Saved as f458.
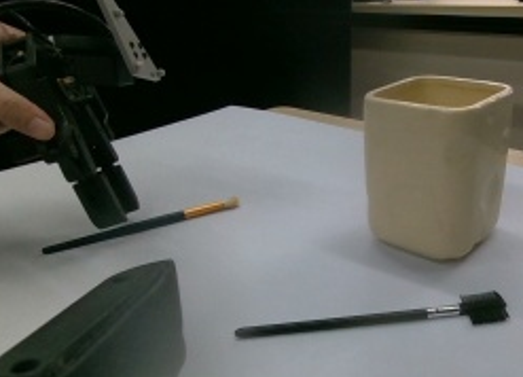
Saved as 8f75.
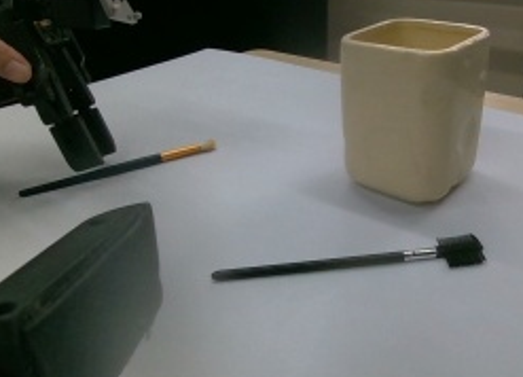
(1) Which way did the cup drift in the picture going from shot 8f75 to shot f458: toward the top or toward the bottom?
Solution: toward the bottom
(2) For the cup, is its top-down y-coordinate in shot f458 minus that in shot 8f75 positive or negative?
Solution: positive
